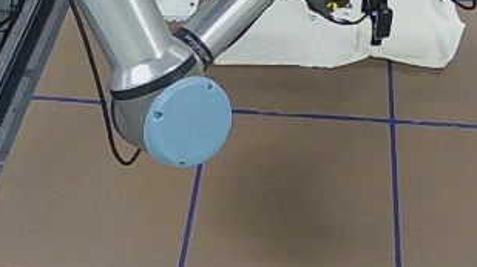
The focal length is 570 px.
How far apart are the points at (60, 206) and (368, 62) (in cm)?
73.6
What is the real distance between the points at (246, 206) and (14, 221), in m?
0.445
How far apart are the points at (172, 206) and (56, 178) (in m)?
0.248
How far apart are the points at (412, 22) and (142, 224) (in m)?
0.800
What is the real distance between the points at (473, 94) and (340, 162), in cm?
36.1
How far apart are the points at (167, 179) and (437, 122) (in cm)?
58.6
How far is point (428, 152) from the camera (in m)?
1.194
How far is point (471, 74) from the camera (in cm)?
131.4
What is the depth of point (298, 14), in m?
1.418
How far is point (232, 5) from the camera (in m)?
0.887
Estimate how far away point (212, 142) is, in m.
0.726
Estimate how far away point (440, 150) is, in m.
1.193
